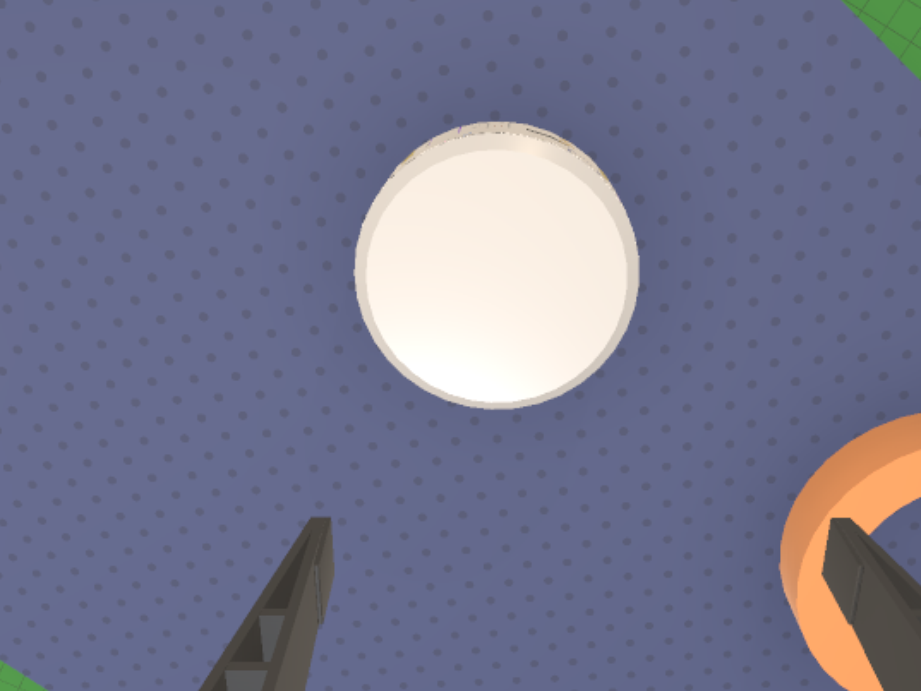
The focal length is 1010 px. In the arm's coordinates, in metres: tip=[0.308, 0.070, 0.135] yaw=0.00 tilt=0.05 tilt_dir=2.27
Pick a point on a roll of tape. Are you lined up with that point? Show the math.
Roll of tape: at (877, 491)
Where the gripper would land: (553, 320)
Gap right in the image ≈ 0.108 m
Gap up in the image ≈ -0.061 m
Image right, in the arm's axes = (cos(yaw), sin(yaw)) = (cos(0.00), sin(0.00)) = (1.000, 0.000)
Image up, in the arm's axes = (-sin(yaw), cos(yaw)) = (0.000, 1.000)
Move = gap right · image right + gap up · image up = 0.108 · (1.000, 0.000) + (-0.061) · (0.000, 1.000) = (0.108, -0.061) m
New position = tip + move = (0.308, 0.070) + (0.108, -0.061) = (0.416, 0.009) m
Length of the move = √(0.108² + (-0.061)²) = 0.124 m
Lined up (within 0.02 m)? 0.124 ≥ 0.02, so no
